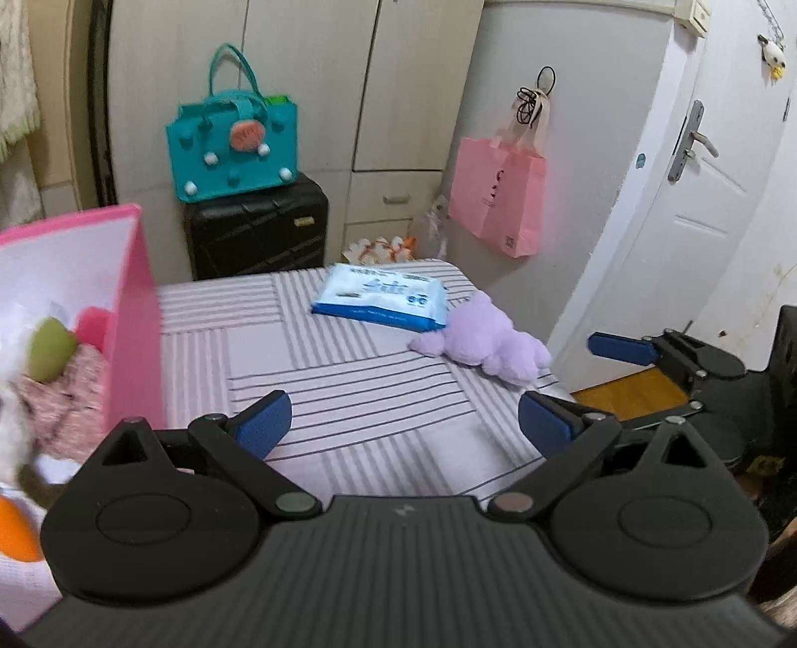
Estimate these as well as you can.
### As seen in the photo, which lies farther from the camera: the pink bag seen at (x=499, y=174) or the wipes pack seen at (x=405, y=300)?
The pink bag sits farther back.

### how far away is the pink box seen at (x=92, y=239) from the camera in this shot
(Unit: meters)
0.219 meters from the camera.

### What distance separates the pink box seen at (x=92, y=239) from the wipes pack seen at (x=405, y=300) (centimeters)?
roughly 28.4 centimeters

